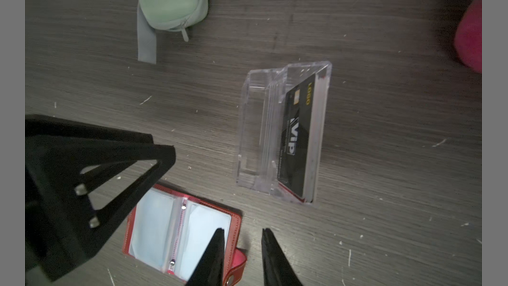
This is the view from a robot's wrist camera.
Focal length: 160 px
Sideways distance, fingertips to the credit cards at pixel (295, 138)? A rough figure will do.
right by 0.05 meters
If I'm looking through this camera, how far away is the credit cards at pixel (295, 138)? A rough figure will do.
0.13 meters
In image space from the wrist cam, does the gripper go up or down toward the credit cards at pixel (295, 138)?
up
